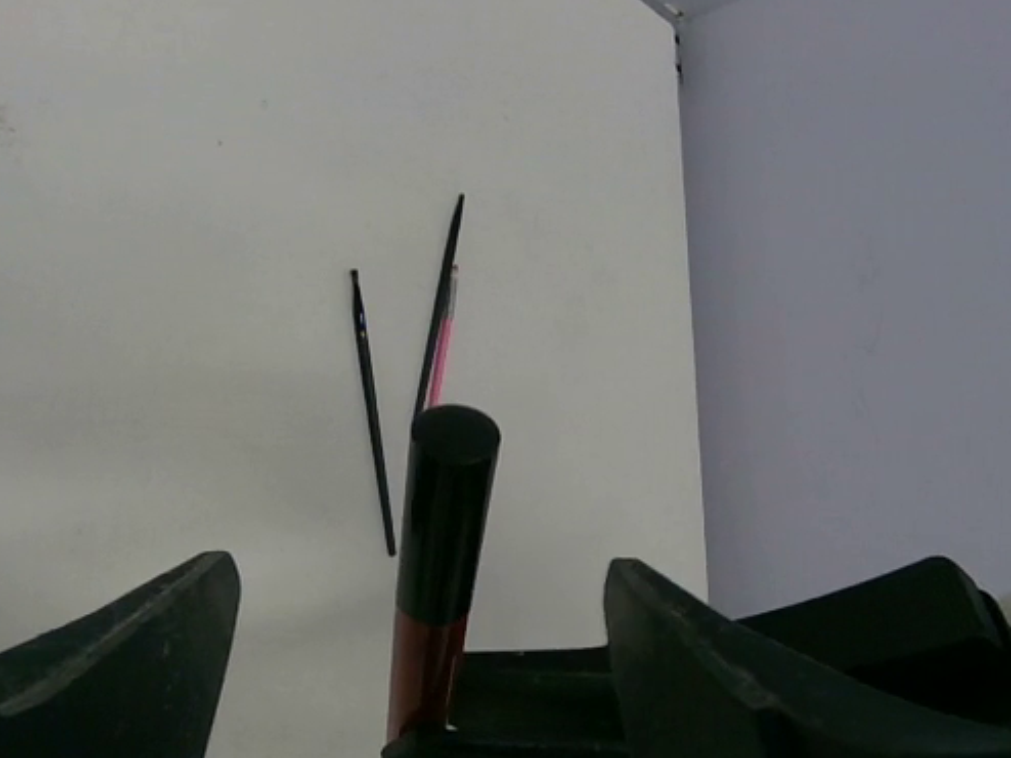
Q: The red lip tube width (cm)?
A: I'd estimate 1.2 centimeters.
